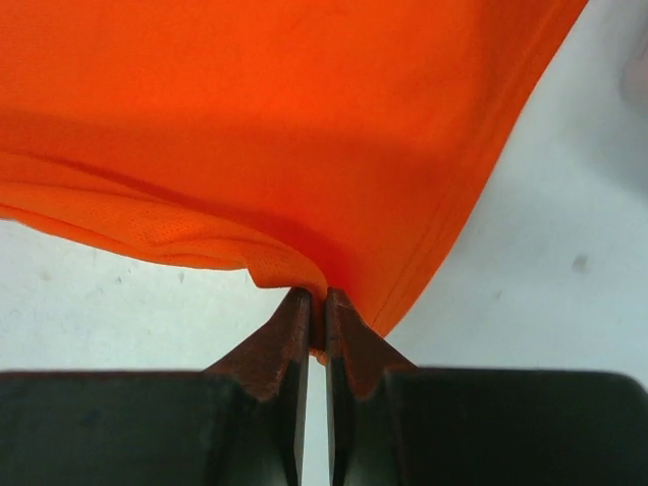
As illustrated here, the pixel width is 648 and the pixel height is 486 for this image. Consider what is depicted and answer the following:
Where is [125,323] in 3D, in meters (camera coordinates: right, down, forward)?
(-0.117, 0.047, 0.260)

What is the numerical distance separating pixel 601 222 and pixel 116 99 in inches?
10.70

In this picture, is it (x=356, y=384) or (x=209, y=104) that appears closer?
(x=356, y=384)

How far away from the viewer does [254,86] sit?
21.5 cm

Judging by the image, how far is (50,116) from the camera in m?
0.217

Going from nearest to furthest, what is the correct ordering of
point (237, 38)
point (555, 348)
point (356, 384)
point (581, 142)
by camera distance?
point (356, 384) → point (237, 38) → point (581, 142) → point (555, 348)

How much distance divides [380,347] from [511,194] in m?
0.188

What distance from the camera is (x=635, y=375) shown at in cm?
27.7

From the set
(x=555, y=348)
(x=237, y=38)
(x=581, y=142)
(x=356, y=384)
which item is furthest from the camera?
(x=555, y=348)

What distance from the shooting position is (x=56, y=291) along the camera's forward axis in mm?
254

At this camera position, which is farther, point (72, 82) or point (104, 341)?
point (104, 341)

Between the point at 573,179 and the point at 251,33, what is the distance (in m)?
0.190

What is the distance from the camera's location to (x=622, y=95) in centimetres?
23.5

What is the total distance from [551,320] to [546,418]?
0.267 metres

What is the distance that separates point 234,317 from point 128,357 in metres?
0.070

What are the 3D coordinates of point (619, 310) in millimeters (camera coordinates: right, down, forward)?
(180, 41, 266)

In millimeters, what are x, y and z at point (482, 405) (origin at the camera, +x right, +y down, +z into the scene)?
(12, 12, 32)

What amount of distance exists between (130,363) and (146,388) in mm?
262

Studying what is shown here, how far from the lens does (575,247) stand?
0.838ft

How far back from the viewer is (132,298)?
25.6 cm

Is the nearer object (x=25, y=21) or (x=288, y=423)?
(x=288, y=423)

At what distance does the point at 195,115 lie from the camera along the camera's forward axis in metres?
0.218

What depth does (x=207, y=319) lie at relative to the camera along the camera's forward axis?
0.260 metres
